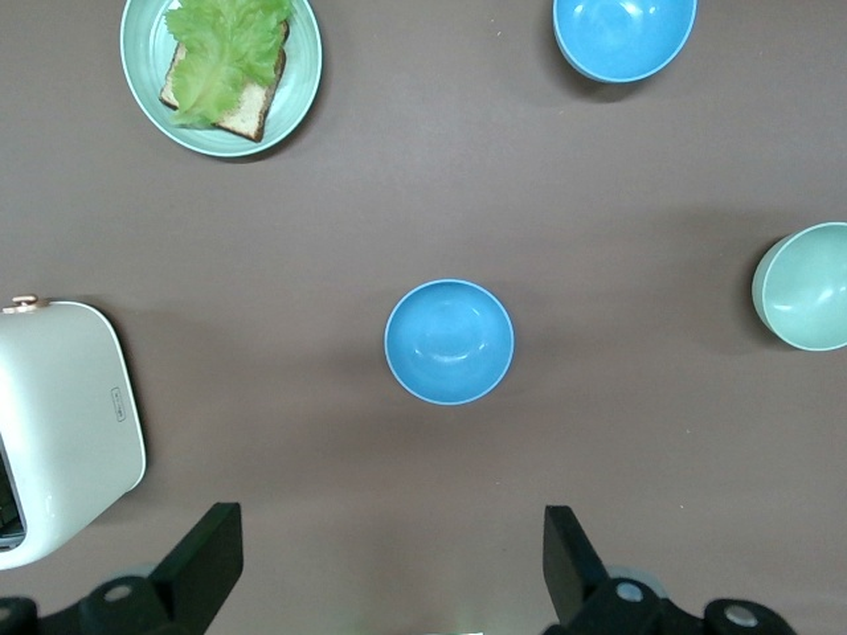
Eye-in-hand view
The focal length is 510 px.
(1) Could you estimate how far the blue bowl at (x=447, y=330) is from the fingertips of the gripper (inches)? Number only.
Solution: 16.1
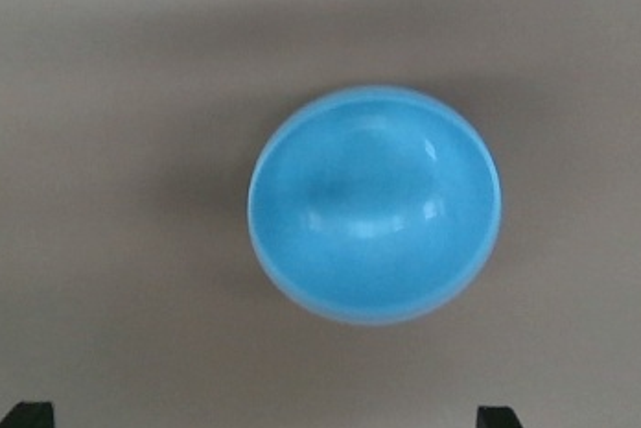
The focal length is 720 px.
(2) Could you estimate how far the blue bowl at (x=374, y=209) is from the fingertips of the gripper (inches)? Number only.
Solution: 10.3
